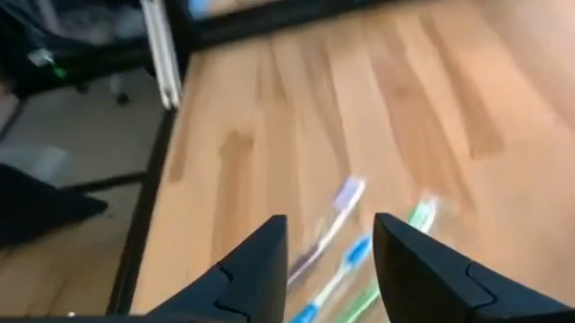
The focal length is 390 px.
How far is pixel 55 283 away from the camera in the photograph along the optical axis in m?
0.34

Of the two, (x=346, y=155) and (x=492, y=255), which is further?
(x=346, y=155)

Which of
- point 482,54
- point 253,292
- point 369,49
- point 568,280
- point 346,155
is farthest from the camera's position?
point 369,49

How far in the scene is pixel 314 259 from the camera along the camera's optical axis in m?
0.29

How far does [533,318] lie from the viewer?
44 mm

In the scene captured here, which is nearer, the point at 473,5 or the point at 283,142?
the point at 283,142

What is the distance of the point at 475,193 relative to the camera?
290 millimetres

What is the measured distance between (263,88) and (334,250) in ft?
0.76

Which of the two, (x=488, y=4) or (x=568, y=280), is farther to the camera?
(x=488, y=4)

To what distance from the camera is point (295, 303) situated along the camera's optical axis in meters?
0.27

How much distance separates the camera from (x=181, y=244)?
0.33 metres

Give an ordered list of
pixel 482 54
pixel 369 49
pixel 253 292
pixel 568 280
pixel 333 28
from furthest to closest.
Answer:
pixel 333 28
pixel 369 49
pixel 482 54
pixel 568 280
pixel 253 292

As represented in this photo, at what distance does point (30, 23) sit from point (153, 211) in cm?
37.1

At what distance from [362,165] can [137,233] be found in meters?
0.21

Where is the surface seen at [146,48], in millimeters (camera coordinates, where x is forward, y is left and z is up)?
(564, 202, 162)

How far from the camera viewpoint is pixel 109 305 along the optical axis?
0.30 meters

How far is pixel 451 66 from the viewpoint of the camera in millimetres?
396

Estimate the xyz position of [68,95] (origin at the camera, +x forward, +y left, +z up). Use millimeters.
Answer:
(601, 332, 100)

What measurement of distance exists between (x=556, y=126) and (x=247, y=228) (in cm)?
26.9

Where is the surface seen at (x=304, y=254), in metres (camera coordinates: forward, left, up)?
(0.292, -0.013, -0.070)

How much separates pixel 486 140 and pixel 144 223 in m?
0.31

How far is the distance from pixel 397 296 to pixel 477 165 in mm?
257

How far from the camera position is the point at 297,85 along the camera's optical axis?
1.444 ft
